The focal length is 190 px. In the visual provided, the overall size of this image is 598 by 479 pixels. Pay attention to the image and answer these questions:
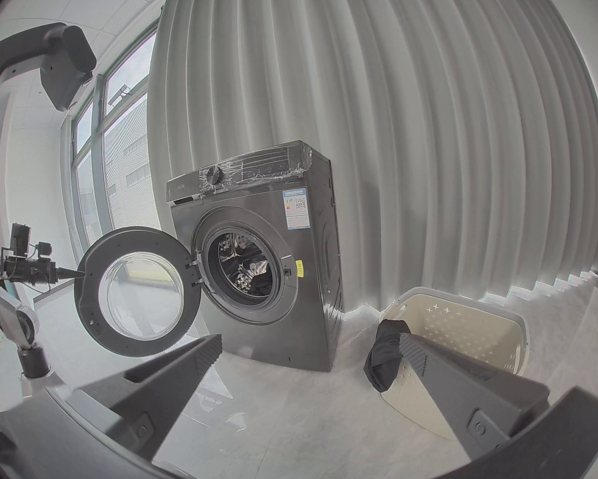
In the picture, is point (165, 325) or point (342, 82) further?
point (342, 82)

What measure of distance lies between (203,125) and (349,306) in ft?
4.432

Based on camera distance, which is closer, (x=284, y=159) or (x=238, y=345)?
(x=284, y=159)

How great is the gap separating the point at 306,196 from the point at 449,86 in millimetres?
897

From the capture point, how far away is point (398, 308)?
527 millimetres

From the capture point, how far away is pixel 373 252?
932mm

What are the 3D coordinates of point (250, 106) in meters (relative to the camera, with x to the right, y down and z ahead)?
(-0.270, -0.718, 0.899)

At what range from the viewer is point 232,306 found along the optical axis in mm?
726

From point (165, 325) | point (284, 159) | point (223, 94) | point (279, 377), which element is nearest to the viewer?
point (284, 159)

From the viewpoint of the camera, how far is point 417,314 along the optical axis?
22.44 inches

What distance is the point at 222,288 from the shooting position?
74.0 centimetres

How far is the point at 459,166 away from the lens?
67.8 centimetres

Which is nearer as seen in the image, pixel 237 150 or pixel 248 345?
pixel 248 345

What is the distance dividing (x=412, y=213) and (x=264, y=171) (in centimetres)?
73.3

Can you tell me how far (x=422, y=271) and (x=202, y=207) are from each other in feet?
3.417

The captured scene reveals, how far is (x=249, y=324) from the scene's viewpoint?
71.3 cm

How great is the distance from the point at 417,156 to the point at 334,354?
37.96 inches

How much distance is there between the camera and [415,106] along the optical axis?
26.30 inches

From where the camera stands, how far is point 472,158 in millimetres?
652

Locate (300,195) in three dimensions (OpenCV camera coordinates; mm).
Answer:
(3, -118, 506)

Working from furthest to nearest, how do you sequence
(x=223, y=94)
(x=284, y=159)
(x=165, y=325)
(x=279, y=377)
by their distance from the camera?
(x=223, y=94)
(x=279, y=377)
(x=165, y=325)
(x=284, y=159)

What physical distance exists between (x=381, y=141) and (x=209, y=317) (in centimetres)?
111.7

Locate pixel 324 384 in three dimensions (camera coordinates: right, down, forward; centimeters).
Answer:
(9.2, 55.6, 62.5)
